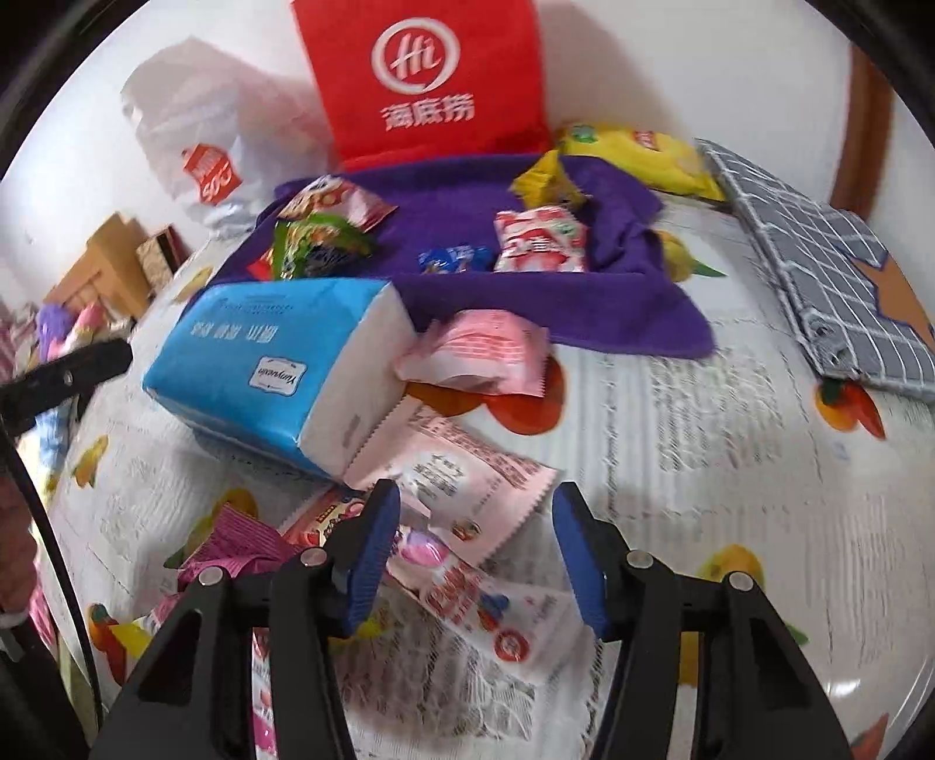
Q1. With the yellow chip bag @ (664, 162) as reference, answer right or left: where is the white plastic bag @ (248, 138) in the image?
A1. left

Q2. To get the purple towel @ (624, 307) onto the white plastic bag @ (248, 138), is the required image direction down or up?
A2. up

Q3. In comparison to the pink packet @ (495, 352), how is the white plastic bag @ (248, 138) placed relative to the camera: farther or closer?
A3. farther

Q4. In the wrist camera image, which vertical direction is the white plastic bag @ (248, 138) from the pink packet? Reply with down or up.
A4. up

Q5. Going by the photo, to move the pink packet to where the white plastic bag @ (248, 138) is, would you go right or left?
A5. left

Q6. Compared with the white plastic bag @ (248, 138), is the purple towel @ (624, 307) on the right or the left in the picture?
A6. right

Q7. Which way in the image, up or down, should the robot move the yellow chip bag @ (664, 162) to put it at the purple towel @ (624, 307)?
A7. down

